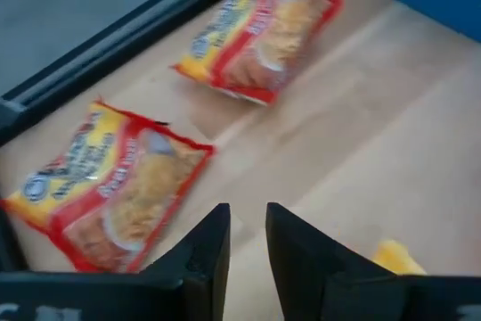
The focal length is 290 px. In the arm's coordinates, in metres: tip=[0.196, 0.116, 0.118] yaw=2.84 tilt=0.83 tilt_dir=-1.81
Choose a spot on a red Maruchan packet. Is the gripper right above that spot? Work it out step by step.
Red Maruchan packet: pixel (99, 200)
Where the gripper would land: (246, 264)
Gap right in the image ≈ -0.107 m
Gap up in the image ≈ 0.042 m
Image right, in the arm's axes = (cos(yaw), sin(yaw)) = (cos(2.84), sin(2.84)) = (-0.955, 0.297)
Image up, in the arm's axes = (-sin(yaw), cos(yaw)) = (-0.297, -0.955)
Move = gap right · image right + gap up · image up = -0.107 · (-0.955, 0.297) + 0.042 · (-0.297, -0.955) = (0.090, -0.072) m
Goal = tip + move = (0.196, 0.116) + (0.090, -0.072) = (0.286, 0.044) m
Distance to move = √(0.090² + (-0.072)²) = 0.115 m
Lined up (within 0.02 m)? 0.115 ≥ 0.02, so no
